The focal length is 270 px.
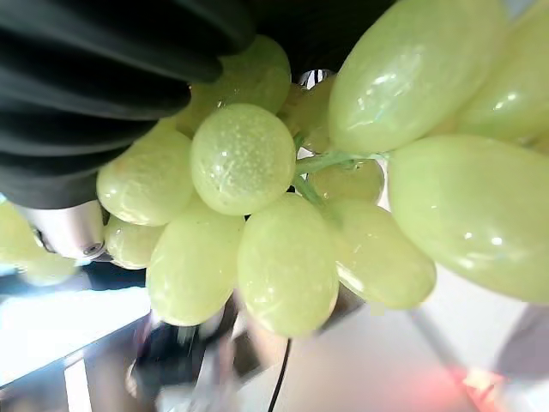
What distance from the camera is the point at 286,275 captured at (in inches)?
2.64

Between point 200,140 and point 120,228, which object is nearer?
point 200,140

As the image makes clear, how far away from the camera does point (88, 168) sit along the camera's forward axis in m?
0.07

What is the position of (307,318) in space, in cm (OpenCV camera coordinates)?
(1.1, 2.4, 6.8)

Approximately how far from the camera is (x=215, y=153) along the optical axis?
0.06 metres

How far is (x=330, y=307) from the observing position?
72 mm

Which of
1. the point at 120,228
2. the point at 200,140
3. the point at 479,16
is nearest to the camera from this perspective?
the point at 479,16

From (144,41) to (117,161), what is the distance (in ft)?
0.13

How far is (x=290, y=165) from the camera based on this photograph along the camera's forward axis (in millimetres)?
70

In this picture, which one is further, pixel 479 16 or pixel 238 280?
pixel 238 280

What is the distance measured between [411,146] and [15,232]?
0.468 feet

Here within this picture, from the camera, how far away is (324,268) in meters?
0.07

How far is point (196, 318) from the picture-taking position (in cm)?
8.4

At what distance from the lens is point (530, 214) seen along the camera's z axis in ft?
0.17

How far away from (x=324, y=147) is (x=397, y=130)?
0.105ft

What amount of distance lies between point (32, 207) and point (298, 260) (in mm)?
85

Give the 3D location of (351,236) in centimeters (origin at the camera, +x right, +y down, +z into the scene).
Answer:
(2.7, 0.5, 8.1)

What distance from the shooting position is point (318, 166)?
0.08 m

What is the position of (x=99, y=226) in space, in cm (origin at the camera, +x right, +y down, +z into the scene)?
(-5.6, 0.2, 9.5)

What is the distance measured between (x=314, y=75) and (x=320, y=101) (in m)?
0.02

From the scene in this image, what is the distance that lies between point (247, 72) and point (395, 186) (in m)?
0.05

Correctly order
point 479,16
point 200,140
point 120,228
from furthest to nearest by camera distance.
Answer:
point 120,228 > point 200,140 > point 479,16

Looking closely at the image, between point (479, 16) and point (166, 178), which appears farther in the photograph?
point (166, 178)
